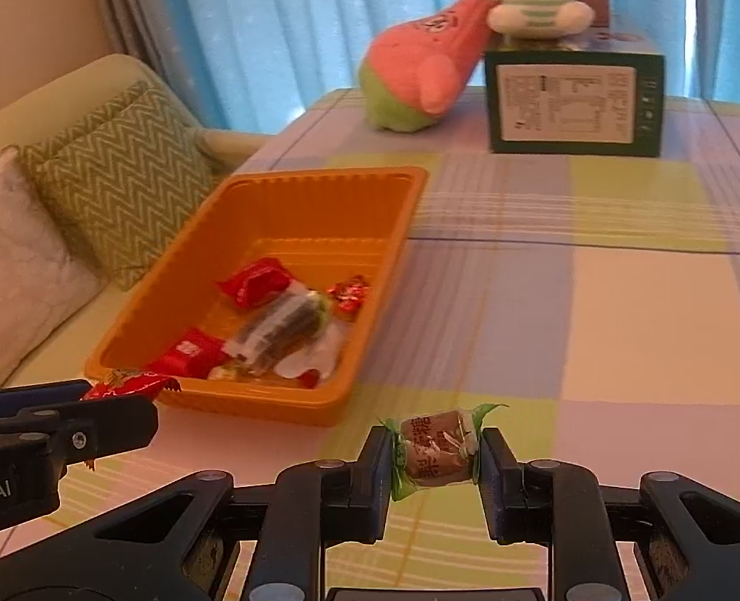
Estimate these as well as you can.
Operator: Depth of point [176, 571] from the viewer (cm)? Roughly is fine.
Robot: 6
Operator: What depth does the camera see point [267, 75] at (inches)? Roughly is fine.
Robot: 52
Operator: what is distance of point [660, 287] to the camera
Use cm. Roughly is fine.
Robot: 40
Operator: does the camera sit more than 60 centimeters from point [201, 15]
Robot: Yes.
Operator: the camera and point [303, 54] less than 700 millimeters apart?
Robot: No.
